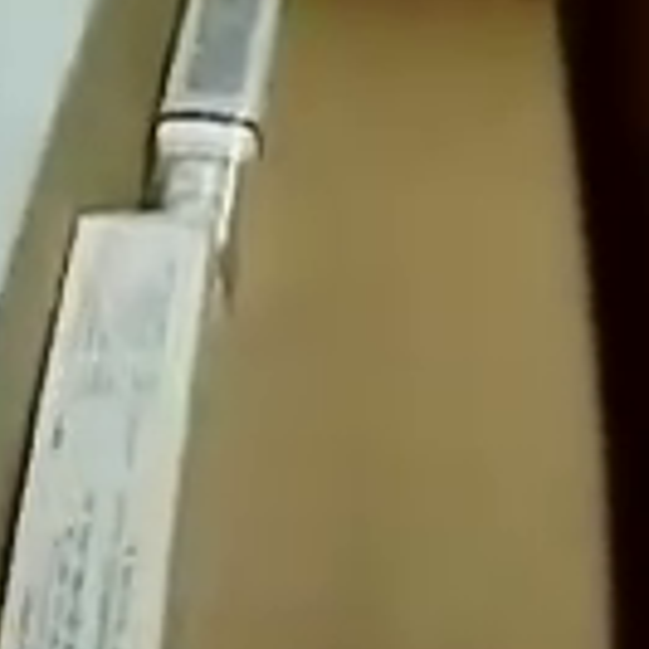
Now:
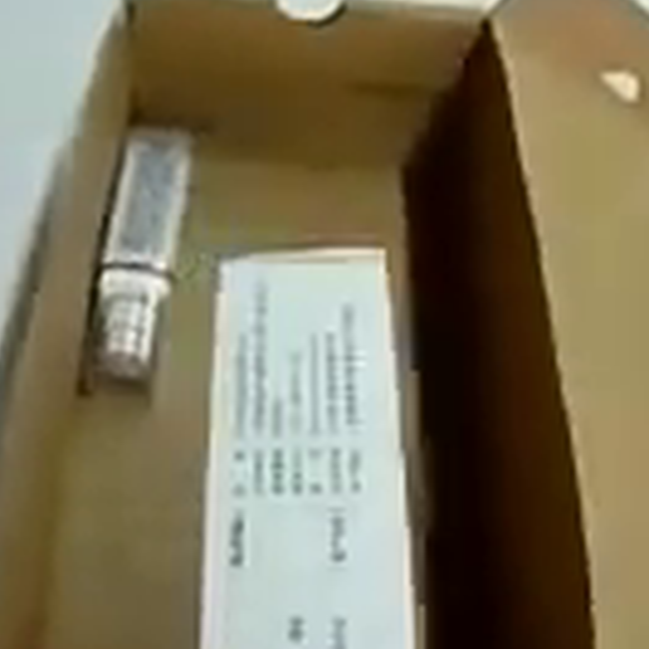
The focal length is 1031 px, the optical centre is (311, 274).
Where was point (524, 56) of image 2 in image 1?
out of view
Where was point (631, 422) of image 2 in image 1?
out of view
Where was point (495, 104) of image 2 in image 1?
out of view
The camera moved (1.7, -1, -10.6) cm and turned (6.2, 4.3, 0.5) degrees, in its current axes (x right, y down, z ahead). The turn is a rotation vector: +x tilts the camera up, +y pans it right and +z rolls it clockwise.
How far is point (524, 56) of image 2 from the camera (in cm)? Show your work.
Same point in image 1: out of view, so can't triangulate
Estimated depth ≈ 40.4 cm
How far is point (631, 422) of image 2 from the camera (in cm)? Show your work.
Same point in image 1: out of view, so can't triangulate
Estimated depth ≈ 30.0 cm
